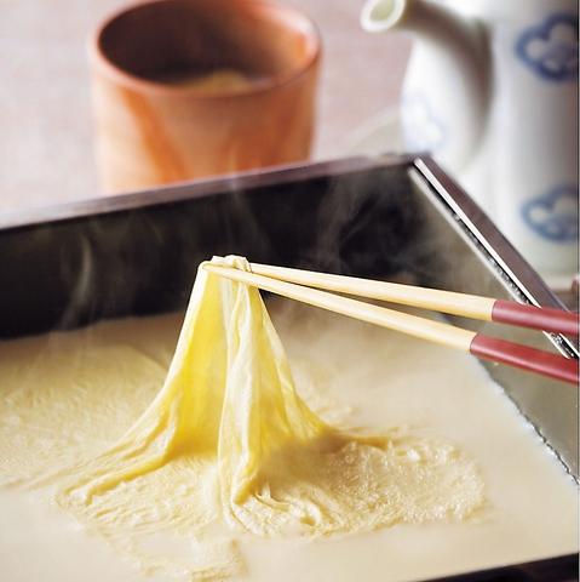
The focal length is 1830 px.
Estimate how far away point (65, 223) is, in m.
0.831
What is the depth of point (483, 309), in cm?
69.5
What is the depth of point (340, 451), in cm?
79.5
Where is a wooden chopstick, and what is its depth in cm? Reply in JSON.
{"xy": [413, 327], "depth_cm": 71.5}
